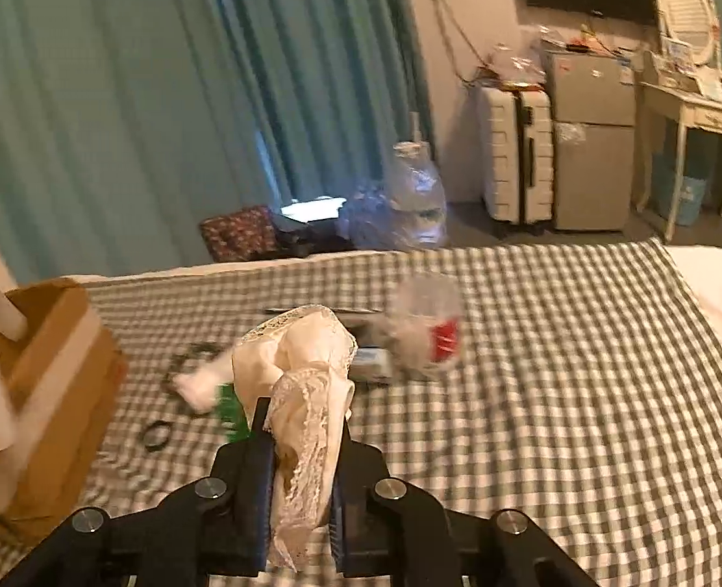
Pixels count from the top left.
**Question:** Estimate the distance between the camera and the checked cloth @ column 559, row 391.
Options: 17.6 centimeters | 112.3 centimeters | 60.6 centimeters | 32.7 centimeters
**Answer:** 32.7 centimeters

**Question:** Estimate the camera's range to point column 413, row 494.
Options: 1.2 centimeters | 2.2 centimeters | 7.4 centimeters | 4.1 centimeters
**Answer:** 7.4 centimeters

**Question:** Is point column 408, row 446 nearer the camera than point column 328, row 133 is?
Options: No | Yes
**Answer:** Yes

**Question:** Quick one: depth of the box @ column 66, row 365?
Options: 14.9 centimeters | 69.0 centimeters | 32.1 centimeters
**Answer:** 32.1 centimeters

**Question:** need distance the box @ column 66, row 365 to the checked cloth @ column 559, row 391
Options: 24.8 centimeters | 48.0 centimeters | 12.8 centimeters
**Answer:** 48.0 centimeters

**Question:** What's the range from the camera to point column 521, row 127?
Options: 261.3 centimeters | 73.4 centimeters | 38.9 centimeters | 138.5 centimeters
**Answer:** 138.5 centimeters

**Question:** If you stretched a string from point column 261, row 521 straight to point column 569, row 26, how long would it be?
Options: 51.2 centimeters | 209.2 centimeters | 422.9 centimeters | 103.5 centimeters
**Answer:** 209.2 centimeters

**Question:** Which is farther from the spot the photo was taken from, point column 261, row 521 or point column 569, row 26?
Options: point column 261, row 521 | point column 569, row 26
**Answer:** point column 569, row 26

